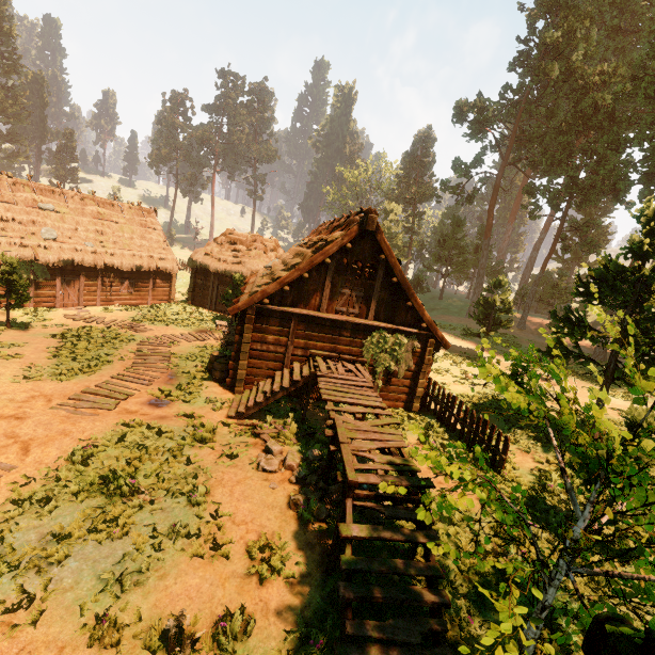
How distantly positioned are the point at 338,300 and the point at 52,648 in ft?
38.4

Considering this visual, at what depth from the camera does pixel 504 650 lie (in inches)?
214

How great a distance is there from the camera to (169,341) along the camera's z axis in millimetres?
18183

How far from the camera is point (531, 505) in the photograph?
8990 millimetres

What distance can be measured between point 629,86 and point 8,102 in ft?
262

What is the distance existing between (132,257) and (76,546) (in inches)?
985

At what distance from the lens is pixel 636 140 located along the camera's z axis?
81.2ft

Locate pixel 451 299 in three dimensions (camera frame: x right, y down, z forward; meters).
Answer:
(17.44, -3.99, 47.75)

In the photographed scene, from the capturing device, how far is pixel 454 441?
12657 mm

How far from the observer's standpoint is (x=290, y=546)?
6.81 meters

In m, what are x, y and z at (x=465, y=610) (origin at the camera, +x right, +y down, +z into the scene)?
(2.34, 4.79, 5.78)

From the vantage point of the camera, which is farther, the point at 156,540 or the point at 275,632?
the point at 156,540

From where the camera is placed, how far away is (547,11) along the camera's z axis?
33122mm

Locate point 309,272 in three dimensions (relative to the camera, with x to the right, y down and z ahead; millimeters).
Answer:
(-699, -2200, 13622)

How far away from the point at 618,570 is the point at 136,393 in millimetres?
14473

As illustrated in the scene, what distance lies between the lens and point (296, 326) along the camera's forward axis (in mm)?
13610

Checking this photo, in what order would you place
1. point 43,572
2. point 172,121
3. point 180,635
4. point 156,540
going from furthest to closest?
point 172,121, point 156,540, point 43,572, point 180,635

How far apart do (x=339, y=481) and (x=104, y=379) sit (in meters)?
10.9

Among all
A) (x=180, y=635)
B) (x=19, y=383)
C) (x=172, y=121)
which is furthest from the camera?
(x=172, y=121)

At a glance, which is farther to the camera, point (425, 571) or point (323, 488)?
point (323, 488)

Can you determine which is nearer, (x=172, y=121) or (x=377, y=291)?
(x=377, y=291)

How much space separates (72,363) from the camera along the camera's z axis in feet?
44.5

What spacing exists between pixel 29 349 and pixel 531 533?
1839 cm
